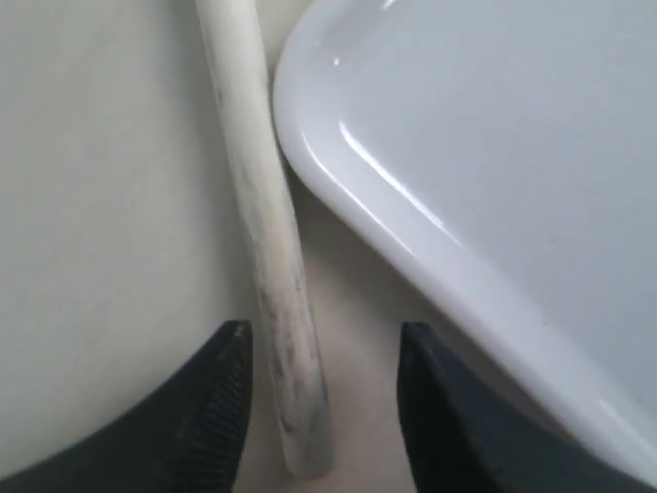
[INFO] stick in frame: yes
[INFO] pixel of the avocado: no avocado visible
